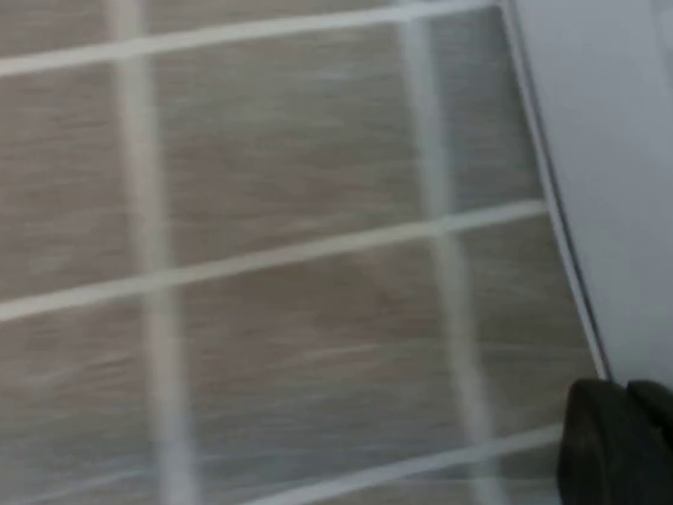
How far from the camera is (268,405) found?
0.411 feet

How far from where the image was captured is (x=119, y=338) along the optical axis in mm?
123

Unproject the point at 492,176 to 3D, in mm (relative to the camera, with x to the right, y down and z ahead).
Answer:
(29, -14, 137)

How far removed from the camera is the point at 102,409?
4.77 inches

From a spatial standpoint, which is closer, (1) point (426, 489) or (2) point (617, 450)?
(2) point (617, 450)

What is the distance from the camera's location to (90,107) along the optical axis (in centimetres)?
12.8

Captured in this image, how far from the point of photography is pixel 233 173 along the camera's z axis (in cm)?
13.0

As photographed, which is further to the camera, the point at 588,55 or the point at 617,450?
the point at 588,55

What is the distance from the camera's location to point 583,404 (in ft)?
0.35

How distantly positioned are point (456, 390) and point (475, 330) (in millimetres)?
11

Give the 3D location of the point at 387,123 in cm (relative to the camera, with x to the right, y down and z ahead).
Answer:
(1.0, -2.4, 13.6)

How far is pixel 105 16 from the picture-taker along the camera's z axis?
13.1 centimetres

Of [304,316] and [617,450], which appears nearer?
[617,450]

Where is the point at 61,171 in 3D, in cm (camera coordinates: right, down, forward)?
(-4.7, -1.4, 12.6)

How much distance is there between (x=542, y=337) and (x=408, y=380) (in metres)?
0.03

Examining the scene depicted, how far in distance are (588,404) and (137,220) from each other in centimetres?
7.9

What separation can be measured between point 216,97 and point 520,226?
61 millimetres

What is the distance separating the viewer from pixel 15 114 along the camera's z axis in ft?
0.41

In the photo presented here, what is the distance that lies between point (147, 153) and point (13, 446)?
0.05m

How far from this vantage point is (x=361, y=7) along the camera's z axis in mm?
138

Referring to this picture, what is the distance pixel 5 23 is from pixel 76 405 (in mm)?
67
